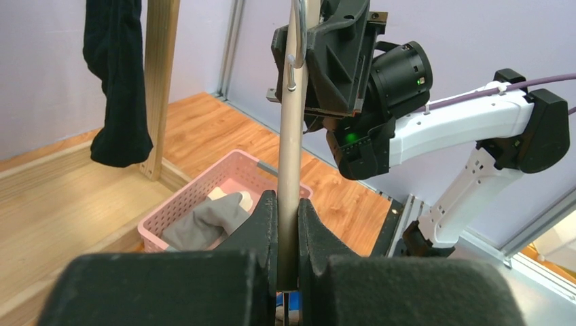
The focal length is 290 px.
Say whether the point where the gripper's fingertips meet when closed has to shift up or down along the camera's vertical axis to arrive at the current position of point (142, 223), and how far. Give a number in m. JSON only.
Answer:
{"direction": "down", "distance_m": 0.073}

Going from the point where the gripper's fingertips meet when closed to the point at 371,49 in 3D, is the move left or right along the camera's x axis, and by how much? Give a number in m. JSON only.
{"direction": "right", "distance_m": 0.066}

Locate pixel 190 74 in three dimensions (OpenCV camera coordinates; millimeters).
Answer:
(-314, -280, 893)

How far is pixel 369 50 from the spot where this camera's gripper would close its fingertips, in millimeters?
160

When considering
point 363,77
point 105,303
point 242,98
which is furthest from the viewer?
point 242,98

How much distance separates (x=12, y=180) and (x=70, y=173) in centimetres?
9.1

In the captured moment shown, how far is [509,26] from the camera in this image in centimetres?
61.7

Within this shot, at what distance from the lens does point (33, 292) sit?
37.4 centimetres

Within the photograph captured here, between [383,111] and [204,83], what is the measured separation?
0.796 meters

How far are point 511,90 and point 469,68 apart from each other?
0.367 m

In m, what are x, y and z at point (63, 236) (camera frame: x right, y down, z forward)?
(-0.384, 0.118, 0.484)

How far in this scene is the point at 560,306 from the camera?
2.386 feet

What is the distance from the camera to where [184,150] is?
0.742 m

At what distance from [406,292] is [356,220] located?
73.6 centimetres

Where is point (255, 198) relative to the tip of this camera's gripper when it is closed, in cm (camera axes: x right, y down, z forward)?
(-8.9, 5.8, 53.9)

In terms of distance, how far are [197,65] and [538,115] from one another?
843 mm

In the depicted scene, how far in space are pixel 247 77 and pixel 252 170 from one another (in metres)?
0.454

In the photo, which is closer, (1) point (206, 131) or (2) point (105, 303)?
(2) point (105, 303)

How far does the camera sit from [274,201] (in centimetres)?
13.1

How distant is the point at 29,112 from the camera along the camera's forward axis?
56.1 cm

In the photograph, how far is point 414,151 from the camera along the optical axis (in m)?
0.363

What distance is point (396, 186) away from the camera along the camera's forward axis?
36.01 inches

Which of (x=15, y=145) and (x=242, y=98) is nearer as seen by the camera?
(x=15, y=145)

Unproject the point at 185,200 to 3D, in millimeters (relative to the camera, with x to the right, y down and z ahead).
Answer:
(-206, 65, 562)

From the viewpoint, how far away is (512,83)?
1.224ft

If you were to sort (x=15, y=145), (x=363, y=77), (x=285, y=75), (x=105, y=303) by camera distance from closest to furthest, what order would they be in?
(x=105, y=303) < (x=285, y=75) < (x=363, y=77) < (x=15, y=145)

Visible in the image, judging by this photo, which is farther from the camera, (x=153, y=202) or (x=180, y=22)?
(x=180, y=22)
